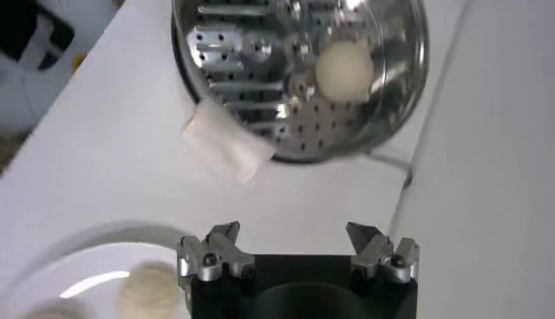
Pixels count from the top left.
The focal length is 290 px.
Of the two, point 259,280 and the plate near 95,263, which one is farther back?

The plate near 95,263.

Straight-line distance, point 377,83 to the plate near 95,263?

451 millimeters.

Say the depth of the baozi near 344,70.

345 millimeters.

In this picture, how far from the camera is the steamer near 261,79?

344 millimeters.

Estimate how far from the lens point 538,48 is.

498 millimeters.

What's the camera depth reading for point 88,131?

408 millimeters.

